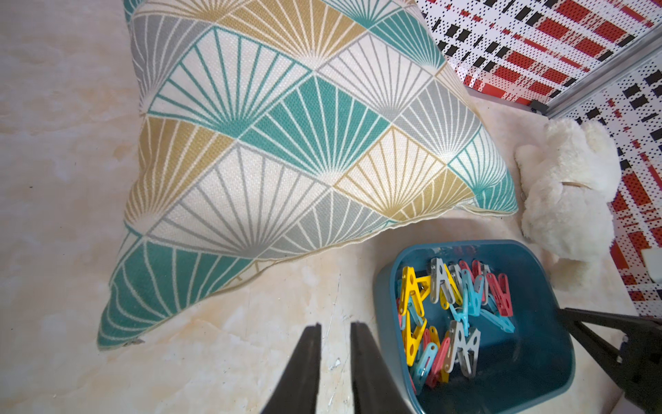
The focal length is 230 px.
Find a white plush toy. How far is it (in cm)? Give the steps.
Position in the image: (571, 173)
Edge pixels: (563, 119), (579, 284)
Span in the image = √((579 - 563)² + (284 - 119)²) = 166 px
True span ≈ 27.1 cm
Depth = focal length · true span / span in the image = 230 · 27.1 / 166 = 37.5 cm
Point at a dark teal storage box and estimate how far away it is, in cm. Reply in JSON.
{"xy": [525, 371], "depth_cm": 30.5}
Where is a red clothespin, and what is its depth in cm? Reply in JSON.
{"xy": [500, 288], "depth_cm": 34.8}
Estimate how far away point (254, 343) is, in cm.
24.2
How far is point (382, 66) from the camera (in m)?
0.201
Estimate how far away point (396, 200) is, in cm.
21.3
